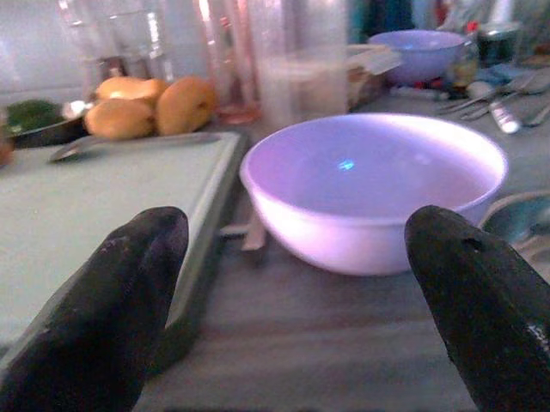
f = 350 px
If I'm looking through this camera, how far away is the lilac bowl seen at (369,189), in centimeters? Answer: 24.1 centimeters
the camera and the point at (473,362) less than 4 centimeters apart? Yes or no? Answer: no
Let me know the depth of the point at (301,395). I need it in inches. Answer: 5.8 inches
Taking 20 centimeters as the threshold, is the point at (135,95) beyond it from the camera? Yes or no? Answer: yes
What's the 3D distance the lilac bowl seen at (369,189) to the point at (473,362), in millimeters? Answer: 179 millimeters
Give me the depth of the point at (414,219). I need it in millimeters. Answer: 96 millimeters
